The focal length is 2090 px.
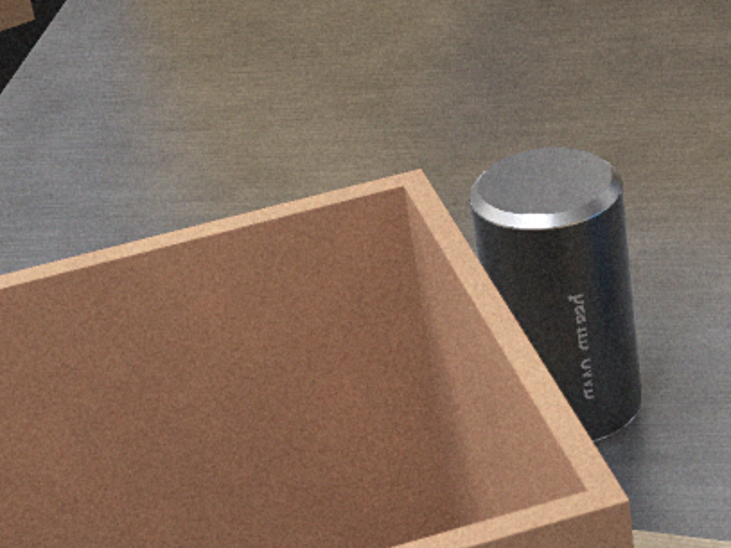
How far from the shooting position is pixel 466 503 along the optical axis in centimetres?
74.9

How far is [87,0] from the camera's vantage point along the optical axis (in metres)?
1.44

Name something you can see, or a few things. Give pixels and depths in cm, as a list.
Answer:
- can (566,274): 88.4 cm

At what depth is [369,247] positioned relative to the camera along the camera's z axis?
716mm

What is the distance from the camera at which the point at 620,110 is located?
1201 mm

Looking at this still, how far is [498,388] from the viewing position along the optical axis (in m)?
0.64

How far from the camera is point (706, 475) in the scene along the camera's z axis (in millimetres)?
906

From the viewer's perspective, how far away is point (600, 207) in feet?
2.88

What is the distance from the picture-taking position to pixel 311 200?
70.8 centimetres

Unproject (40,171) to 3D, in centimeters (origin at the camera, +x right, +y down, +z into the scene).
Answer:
(-19.1, -6.0, 123.9)

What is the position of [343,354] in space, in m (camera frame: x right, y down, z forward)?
(-0.007, 0.028, 0.734)
